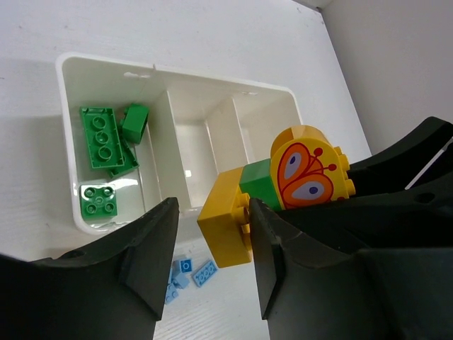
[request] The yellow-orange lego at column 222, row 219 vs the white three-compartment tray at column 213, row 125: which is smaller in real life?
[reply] the yellow-orange lego
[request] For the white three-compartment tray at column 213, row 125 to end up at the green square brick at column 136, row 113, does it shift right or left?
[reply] left
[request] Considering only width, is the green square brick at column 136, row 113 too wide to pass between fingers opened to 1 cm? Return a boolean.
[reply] true
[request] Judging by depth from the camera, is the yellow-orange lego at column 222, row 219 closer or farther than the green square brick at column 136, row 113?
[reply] closer
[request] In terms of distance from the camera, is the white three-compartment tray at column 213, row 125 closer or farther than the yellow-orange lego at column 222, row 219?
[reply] farther
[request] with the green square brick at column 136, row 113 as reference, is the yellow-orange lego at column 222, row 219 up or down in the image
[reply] down
